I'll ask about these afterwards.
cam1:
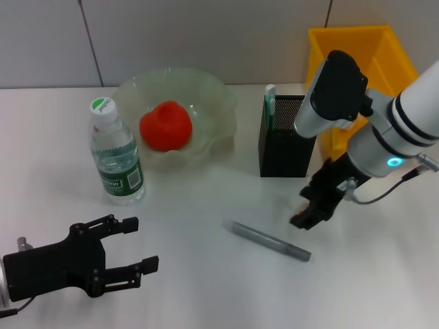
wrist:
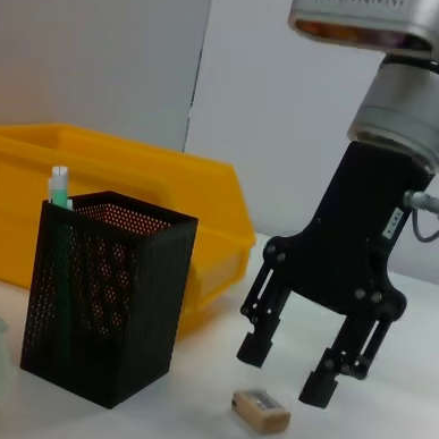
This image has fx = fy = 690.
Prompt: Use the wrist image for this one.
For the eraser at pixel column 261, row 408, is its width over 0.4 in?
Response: Yes

